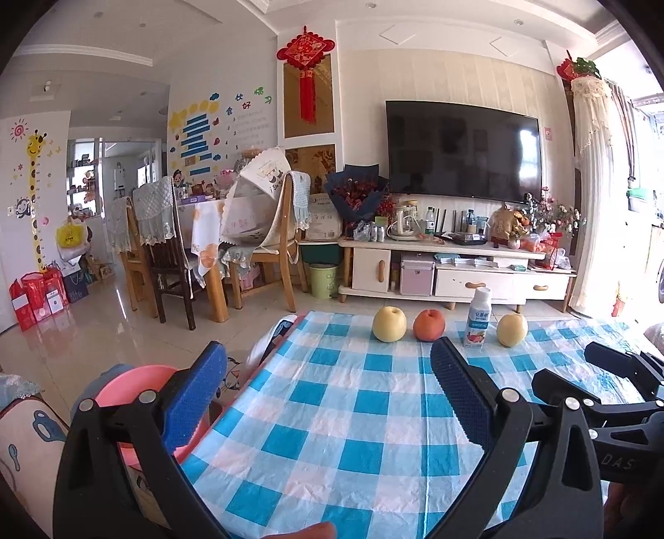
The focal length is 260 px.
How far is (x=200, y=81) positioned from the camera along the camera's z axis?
195.8 cm

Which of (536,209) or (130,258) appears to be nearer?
(536,209)

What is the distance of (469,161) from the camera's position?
154.3 cm

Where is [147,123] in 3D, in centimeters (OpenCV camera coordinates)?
(-323.5, -263.7, 310.4)

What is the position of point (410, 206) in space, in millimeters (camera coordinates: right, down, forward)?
(583, -455, 1704)

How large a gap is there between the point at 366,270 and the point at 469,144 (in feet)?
4.068

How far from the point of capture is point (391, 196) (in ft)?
5.938

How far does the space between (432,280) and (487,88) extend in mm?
1641

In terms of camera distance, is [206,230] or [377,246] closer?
[206,230]

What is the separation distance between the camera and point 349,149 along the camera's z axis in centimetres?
181.5

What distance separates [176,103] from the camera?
6.944ft

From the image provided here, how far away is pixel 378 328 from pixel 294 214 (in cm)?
115.9

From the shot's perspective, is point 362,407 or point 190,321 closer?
point 362,407

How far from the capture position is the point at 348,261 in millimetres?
1770

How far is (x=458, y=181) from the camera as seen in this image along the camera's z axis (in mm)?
1616

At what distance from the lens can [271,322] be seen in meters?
1.612

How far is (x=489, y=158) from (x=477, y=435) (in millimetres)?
2037
